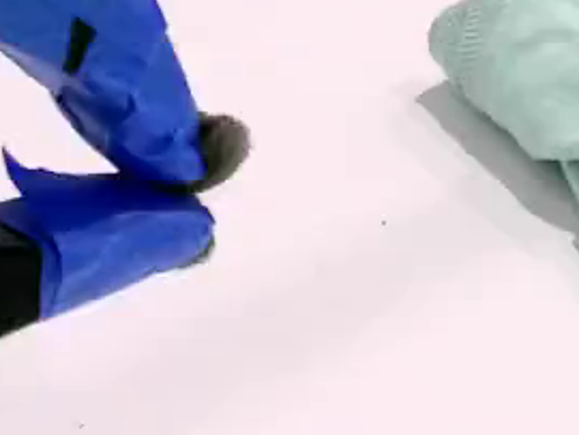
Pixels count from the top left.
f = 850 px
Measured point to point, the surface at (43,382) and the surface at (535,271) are 11.1 centimetres apart.
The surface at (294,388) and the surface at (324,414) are 1.0 centimetres apart.
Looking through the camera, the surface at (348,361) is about 17.5 centimetres away.
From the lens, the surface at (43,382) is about 18.2 centimetres away.
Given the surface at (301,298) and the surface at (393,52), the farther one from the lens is the surface at (393,52).
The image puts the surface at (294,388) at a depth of 17.0 centimetres.
